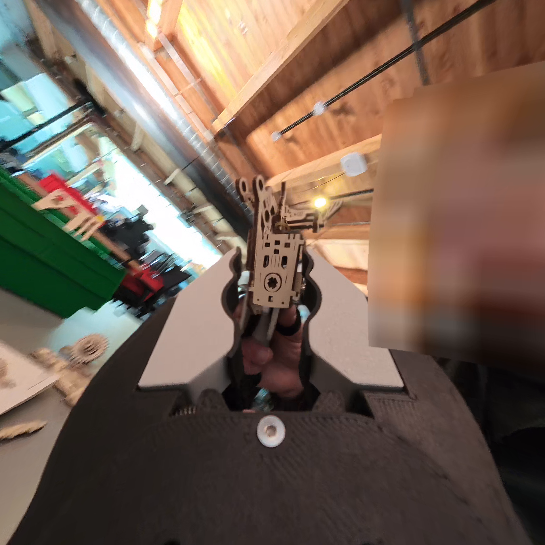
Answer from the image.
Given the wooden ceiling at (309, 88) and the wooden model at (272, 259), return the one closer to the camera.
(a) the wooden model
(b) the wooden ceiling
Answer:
a
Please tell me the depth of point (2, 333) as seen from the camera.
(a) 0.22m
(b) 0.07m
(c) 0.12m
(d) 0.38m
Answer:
a
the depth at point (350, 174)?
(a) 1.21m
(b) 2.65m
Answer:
b
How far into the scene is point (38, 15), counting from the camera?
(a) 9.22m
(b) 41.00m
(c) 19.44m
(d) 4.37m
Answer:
d
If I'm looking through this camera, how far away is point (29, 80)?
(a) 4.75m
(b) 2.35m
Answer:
a
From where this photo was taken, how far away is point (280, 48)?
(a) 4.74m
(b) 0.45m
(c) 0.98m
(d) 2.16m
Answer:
d
